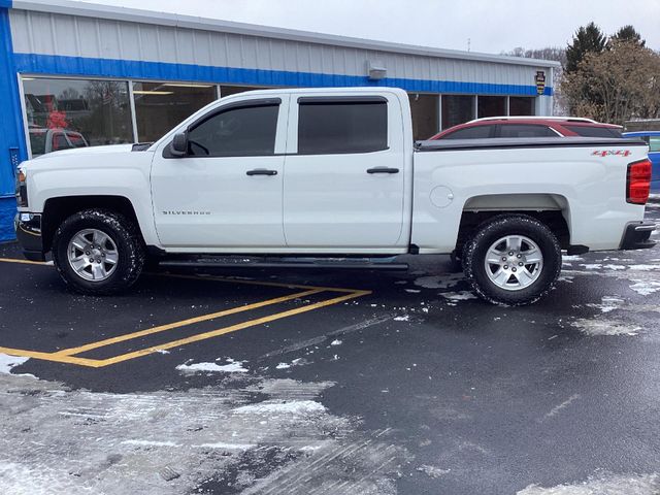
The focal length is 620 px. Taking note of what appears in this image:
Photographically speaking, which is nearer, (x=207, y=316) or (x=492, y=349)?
(x=492, y=349)

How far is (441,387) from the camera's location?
13.8 feet

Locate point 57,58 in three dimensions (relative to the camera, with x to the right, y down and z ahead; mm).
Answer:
(-4664, -3236, 10523)

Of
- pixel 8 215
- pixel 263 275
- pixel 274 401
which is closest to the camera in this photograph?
pixel 274 401

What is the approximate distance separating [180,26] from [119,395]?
9.61 m

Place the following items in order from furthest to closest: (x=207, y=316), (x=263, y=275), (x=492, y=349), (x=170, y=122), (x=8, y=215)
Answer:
(x=170, y=122) → (x=8, y=215) → (x=263, y=275) → (x=207, y=316) → (x=492, y=349)

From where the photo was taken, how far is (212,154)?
6.18 meters

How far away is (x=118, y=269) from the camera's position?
646 centimetres

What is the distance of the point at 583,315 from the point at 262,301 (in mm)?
3144

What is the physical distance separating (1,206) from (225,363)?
7323 mm

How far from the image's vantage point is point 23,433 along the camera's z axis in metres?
3.62

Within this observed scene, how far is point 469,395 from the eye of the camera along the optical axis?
4.06 metres

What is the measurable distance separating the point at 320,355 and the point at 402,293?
2.07 meters

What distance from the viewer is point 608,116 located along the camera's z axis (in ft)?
104

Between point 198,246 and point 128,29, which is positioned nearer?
point 198,246

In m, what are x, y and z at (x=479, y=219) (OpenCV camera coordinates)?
(1.49, -0.28, 6.14)

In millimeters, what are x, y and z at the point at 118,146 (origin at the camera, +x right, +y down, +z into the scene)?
(-2312, -1097, 6715)

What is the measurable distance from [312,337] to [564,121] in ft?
22.6

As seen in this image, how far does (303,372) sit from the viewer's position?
4.48 meters

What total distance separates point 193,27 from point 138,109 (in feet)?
6.54

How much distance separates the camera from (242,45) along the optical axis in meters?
13.3

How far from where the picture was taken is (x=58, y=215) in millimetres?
6660

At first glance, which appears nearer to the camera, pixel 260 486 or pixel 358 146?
pixel 260 486
